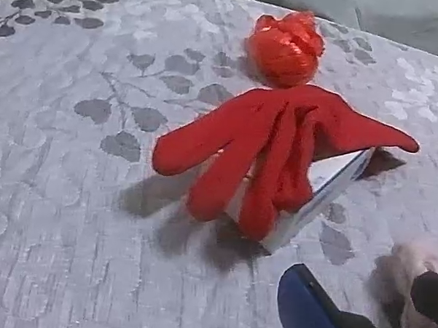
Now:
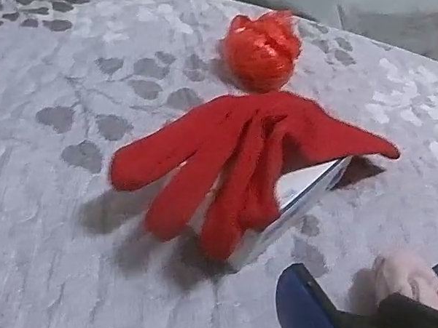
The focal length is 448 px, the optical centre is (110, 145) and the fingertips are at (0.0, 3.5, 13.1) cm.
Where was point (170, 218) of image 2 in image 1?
[209, 202]
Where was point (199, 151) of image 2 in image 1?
[234, 140]
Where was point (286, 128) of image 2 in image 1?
[316, 118]
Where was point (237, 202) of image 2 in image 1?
[273, 186]
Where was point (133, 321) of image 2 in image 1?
[174, 298]
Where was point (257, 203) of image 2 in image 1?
[292, 186]
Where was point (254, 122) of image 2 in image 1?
[287, 112]
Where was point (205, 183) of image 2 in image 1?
[241, 170]
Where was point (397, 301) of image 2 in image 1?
[431, 279]
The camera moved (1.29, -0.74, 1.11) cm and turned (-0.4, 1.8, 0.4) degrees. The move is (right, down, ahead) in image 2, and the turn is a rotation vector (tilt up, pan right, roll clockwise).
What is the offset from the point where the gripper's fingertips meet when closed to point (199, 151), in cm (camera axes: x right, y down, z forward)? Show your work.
In image 1: (234, 140)
Lens distortion: too large to triangulate
Depth by eye ≈ 18.6 cm
Right of the camera = (x − centre x) × depth / focal length = (199 − 110) × 18.6 / 448 = 3.7 cm
Down from the camera = (y − centre y) × depth / focal length = (151 − 145) × 18.6 / 448 = 0.2 cm
From the fingertips = (right, down, depth) − fingertips = (3.7, 0.2, 18.6) − (0.0, 3.5, 13.1) = (3.7, -3.3, 5.5) cm
Would the fingertips close on that exact spot? no
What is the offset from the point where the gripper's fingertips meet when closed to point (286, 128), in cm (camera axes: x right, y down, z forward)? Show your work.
In image 1: (316, 118)
Lens distortion: too large to triangulate
Depth by eye ≈ 18.6 cm
Right of the camera ≈ 7.7 cm
Down from the camera ≈ -0.8 cm
From the fingertips = (right, down, depth) − fingertips = (7.7, -0.8, 18.6) − (0.0, 3.5, 13.1) = (7.7, -4.3, 5.5) cm
Would the fingertips close on that exact spot? no
